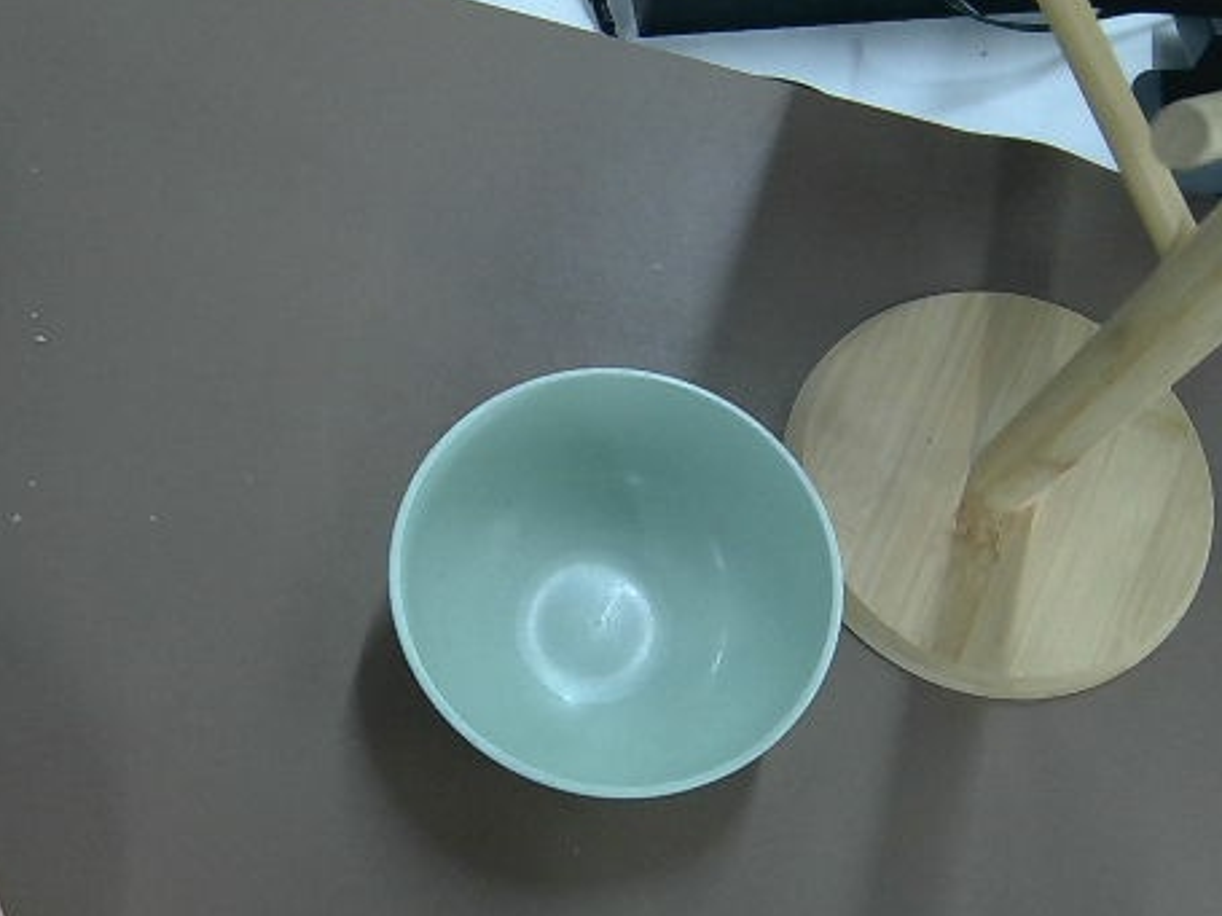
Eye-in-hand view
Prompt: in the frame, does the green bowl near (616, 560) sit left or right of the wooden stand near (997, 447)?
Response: left

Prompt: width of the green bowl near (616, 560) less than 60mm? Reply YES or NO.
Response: NO

